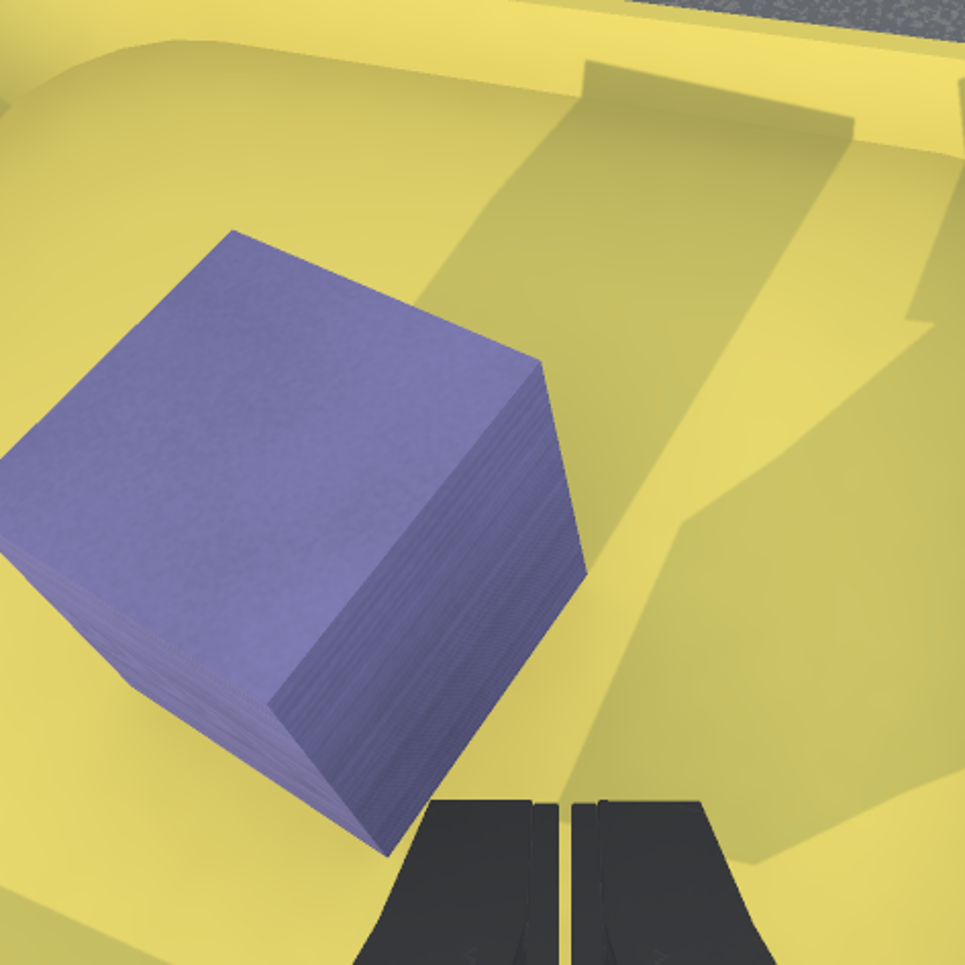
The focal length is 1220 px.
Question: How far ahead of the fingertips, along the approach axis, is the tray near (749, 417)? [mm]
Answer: 53

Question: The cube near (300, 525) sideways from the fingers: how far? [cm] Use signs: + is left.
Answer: 2.3

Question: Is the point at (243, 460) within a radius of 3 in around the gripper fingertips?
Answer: yes

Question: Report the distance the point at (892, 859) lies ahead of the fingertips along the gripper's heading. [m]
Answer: 0.011

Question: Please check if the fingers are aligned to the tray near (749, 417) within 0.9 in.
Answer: no

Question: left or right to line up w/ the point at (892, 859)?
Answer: right

